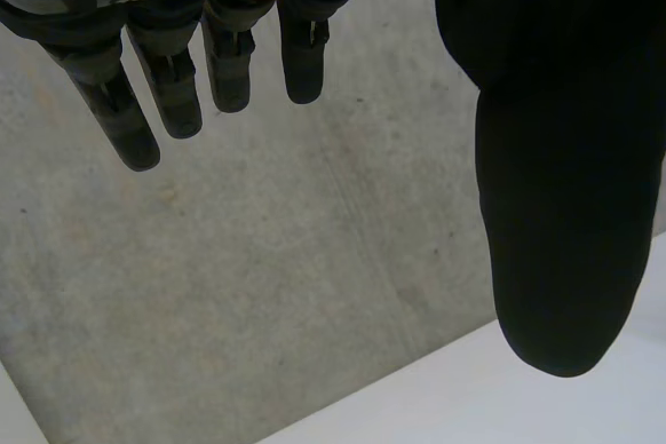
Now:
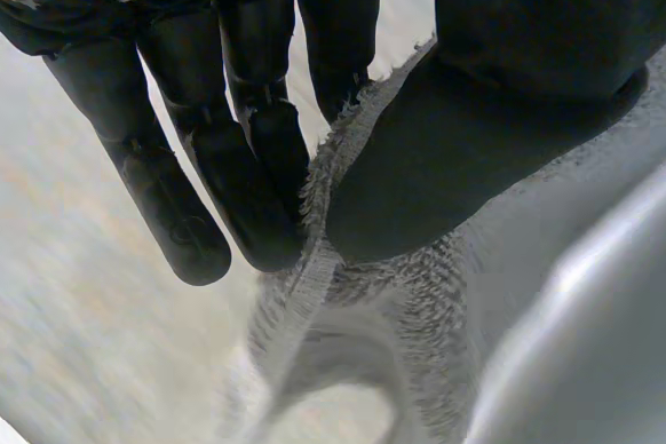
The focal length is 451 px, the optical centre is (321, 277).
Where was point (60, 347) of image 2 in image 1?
[33, 257]
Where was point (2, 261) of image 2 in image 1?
[7, 165]
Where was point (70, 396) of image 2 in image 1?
[28, 300]
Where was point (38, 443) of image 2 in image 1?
out of view
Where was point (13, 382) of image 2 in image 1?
out of view
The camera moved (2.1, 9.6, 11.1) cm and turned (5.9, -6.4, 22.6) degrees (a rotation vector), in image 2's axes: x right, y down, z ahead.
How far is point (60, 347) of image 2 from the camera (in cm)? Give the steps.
Same point in image 1: (33, 257)
Lens distortion: small
With the camera's turn undone = (33, 257) rotated by (-5.9, 6.4, -22.6) degrees = (117, 400)
Shift in x = 117 - 60 = 57 px
Pixels from centre = 117 - 321 = -204 px
Depth = (focal length * move right - pixels from centre * move ahead) / shift = (451 * 2.1 - (-204) * 11.1) / 57 = (947.1 - (-2264.4)) / 57 = 3211.5 / 57 = 56.3 cm
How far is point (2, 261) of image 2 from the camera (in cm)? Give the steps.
Same point in image 1: (7, 165)
Lens distortion: small
With the camera's turn undone = (7, 165) rotated by (-5.9, 6.4, -22.6) degrees = (69, 327)
Shift in x = 69 - 2 = 67 px
Pixels from centre = 69 - 321 = -252 px
Depth = (focal length * move right - pixels from centre * move ahead) / shift = (451 * 2.1 - (-252) * 11.1) / 67 = (947.1 - (-2797.2)) / 67 = 3744.3 / 67 = 55.9 cm
